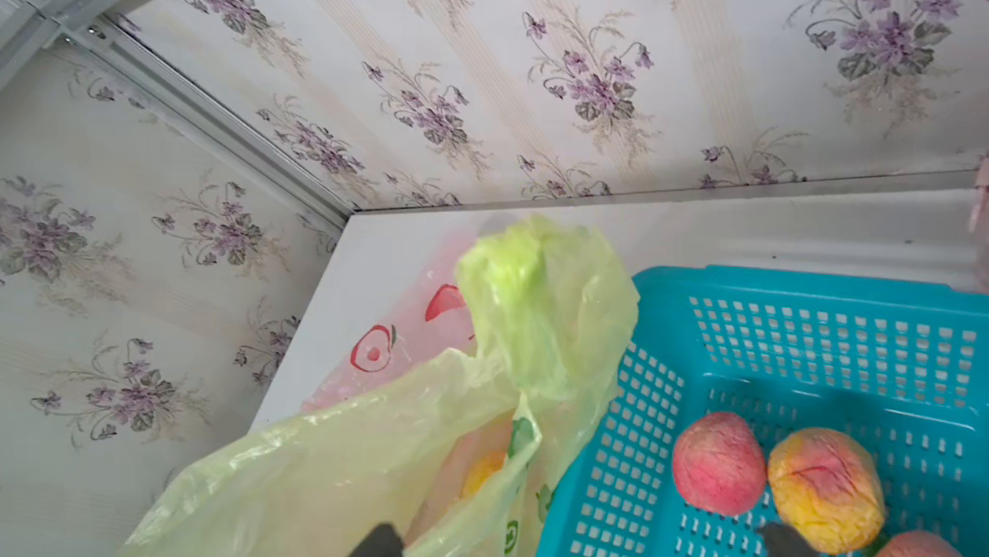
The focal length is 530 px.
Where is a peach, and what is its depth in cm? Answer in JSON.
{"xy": [821, 470], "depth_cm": 31.5}
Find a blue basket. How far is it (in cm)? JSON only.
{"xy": [968, 385], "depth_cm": 32.1}
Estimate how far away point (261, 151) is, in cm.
73.3
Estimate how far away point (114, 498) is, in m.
0.63
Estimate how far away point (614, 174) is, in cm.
59.5
